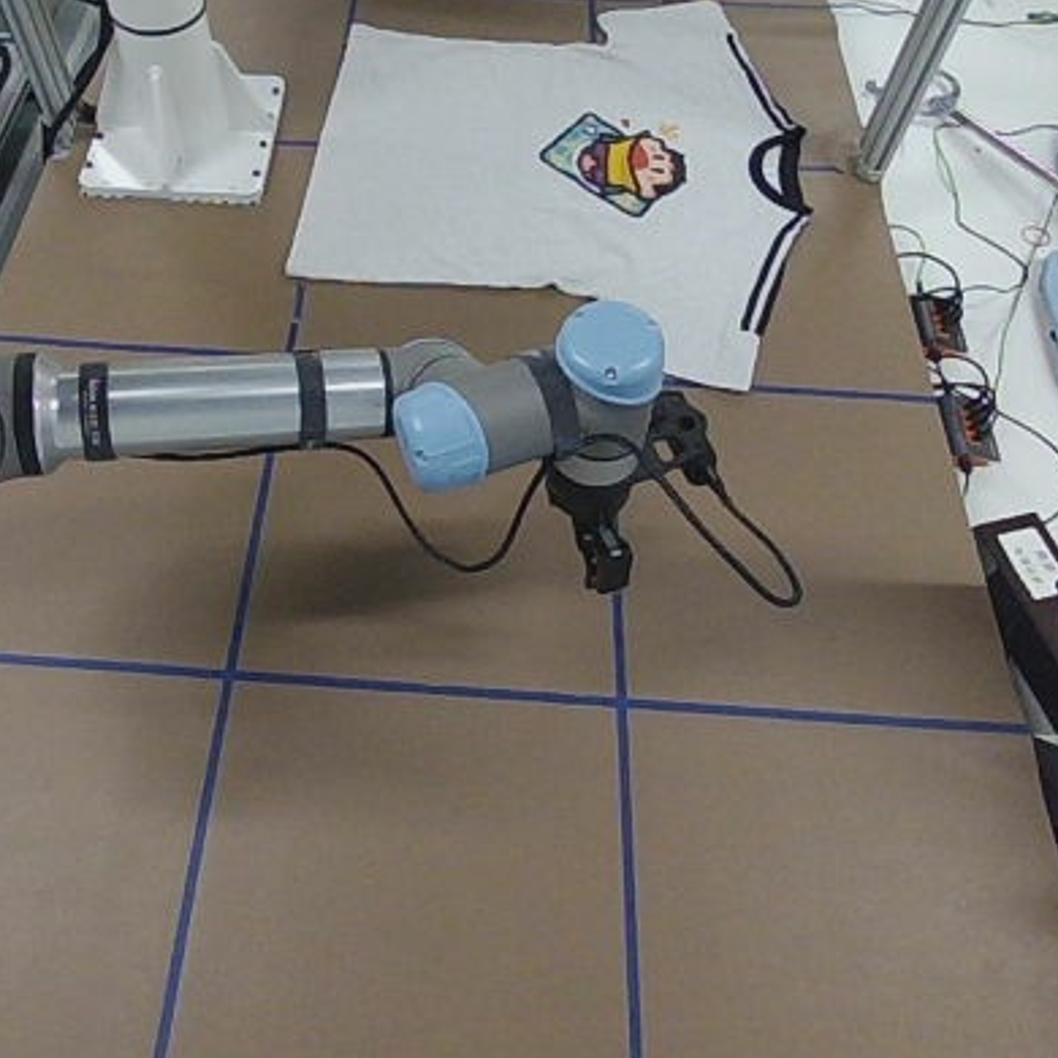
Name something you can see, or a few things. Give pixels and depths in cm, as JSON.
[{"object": "black power strip plugs", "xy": [969, 419], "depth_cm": 129.2}]
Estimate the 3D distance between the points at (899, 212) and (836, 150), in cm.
17.0
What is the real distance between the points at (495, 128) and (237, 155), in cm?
38.5
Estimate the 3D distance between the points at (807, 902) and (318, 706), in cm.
48.5
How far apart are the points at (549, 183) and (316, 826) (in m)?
0.907
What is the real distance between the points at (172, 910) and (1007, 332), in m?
1.297
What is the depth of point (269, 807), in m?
0.953
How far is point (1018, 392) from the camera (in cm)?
135.7
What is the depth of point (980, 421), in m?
1.288
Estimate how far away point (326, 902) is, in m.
0.907
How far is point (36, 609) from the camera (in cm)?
106.5
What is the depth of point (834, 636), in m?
1.051
